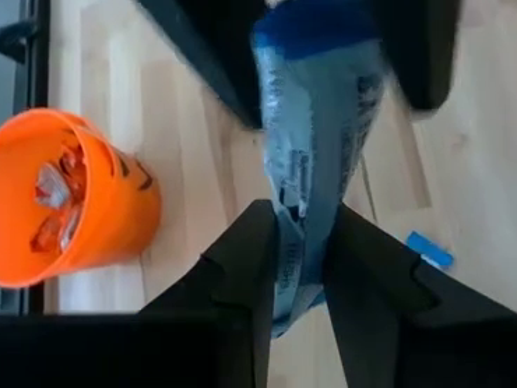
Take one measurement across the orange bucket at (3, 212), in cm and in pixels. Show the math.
Physical size: about 14.2 cm
Edge pixels: (34, 109), (76, 270)
Apparent size = sqrt((76 - 34)^2 + (270 - 109)^2) = 166 px
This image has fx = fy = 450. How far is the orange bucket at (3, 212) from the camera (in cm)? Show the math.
Distance from the camera = focal length * physical size / apparent size = 450 * 14.2 / 166 = 38.5 cm
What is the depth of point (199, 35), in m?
0.084
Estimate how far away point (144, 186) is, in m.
0.425
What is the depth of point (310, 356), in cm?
35.7
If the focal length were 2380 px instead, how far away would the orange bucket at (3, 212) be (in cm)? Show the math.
Distance from the camera = focal length * physical size / apparent size = 2380 * 14.2 / 166 = 203.6 cm
